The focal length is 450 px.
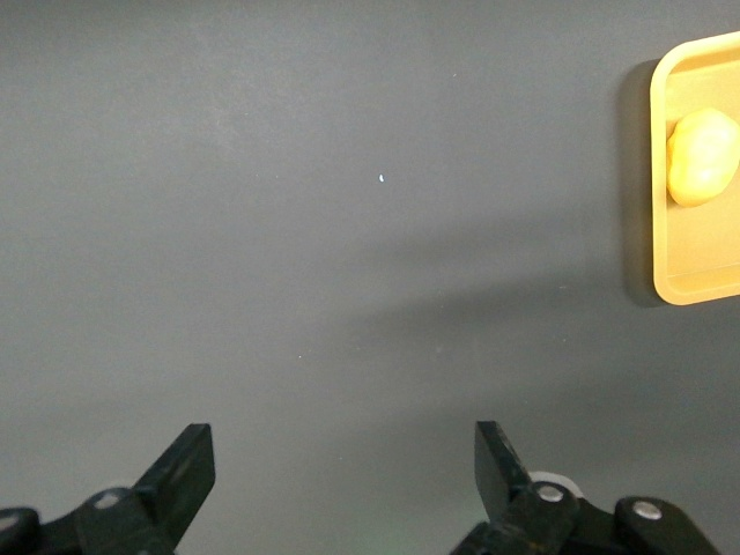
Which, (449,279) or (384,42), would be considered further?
(449,279)

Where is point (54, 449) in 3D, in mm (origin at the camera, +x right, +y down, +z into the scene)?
(-388, 203, 540)

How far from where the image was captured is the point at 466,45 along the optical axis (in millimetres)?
434

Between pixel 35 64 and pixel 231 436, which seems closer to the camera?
pixel 35 64

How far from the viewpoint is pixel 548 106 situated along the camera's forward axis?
452 millimetres

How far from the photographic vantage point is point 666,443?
0.571 m

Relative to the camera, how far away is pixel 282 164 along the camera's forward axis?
458 millimetres

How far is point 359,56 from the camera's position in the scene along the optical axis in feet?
1.420

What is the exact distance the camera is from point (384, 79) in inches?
17.31

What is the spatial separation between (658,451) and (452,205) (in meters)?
0.426

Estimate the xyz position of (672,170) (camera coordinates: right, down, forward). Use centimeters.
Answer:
(29.8, -11.2, 44.4)

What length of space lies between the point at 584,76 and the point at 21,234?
60.3 cm

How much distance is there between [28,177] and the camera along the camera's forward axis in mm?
452

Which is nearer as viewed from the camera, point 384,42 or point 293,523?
point 384,42

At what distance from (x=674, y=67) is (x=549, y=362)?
0.329 metres

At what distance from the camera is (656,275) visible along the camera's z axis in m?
0.481

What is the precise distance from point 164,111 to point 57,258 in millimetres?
198

